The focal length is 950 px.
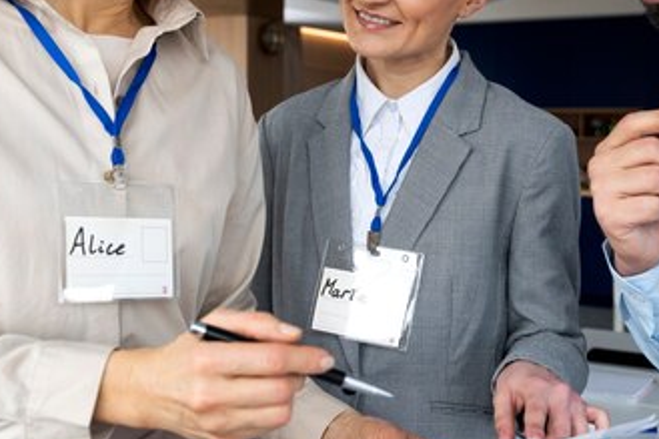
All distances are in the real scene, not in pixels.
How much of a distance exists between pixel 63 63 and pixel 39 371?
1.37ft

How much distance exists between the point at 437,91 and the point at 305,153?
31cm

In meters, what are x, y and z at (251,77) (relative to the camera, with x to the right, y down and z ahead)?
(-0.70, -1.27, 8.37)

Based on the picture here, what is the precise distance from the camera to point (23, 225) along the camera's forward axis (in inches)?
45.2

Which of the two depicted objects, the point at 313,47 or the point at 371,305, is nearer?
the point at 371,305

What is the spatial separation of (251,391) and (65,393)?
0.21 meters

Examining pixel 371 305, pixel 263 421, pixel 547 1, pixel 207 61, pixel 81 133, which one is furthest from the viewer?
pixel 547 1

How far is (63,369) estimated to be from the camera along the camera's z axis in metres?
1.04

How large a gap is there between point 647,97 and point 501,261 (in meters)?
10.1

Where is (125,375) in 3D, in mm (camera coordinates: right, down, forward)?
(-219, 167, 1038)

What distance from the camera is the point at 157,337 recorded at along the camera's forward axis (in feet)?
4.20

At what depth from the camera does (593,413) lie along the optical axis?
1.50 metres

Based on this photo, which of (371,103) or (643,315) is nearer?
(643,315)

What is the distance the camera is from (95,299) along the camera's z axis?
47.1 inches

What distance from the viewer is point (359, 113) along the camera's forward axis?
2.06m

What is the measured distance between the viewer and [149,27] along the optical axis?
4.45 feet

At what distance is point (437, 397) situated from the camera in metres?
1.83

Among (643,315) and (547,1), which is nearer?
(643,315)

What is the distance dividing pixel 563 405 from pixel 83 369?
2.65 feet

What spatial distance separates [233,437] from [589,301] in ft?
35.3

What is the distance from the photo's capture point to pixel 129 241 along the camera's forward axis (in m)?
1.21

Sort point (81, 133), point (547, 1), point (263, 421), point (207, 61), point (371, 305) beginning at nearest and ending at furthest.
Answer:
point (263, 421), point (81, 133), point (207, 61), point (371, 305), point (547, 1)

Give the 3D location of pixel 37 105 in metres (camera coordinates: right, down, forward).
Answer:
(-0.37, -0.14, 1.19)
